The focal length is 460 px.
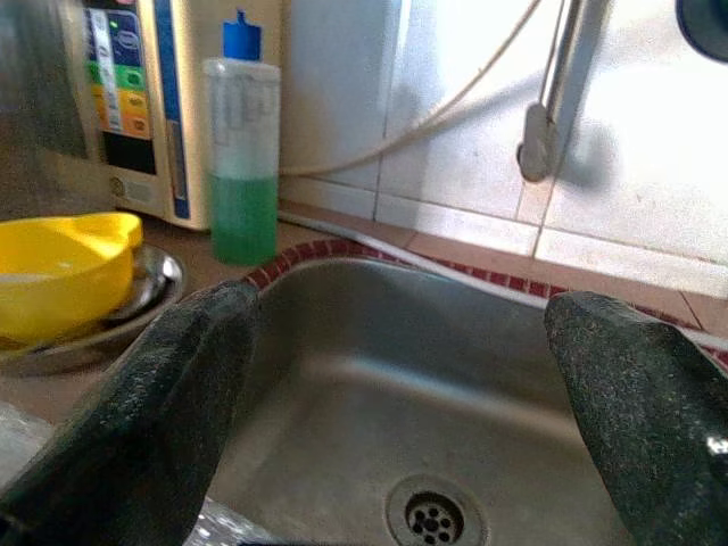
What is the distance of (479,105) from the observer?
476mm

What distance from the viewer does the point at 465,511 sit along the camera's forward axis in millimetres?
408

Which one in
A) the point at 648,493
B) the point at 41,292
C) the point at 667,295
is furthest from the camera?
the point at 667,295

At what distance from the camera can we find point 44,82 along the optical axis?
0.37 m

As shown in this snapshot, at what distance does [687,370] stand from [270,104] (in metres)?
0.36

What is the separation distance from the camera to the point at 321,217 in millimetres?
556

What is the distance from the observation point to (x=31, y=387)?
0.26 m

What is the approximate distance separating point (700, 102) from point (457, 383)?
1.170ft

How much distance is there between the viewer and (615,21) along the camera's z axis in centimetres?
41.0

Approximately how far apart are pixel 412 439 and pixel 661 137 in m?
0.39

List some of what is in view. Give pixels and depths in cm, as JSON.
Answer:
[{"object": "drain", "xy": [433, 522], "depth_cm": 39.8}]

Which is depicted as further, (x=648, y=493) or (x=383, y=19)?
(x=383, y=19)

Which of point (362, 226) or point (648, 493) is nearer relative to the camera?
point (648, 493)

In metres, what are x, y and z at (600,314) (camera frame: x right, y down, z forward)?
(0.044, 0.009, 0.084)

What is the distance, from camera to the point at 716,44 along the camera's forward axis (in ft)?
1.28

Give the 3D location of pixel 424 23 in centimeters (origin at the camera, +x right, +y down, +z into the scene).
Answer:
(6.4, -25.2, 46.7)

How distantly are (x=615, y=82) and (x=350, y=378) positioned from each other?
0.41m

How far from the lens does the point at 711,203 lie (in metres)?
0.44
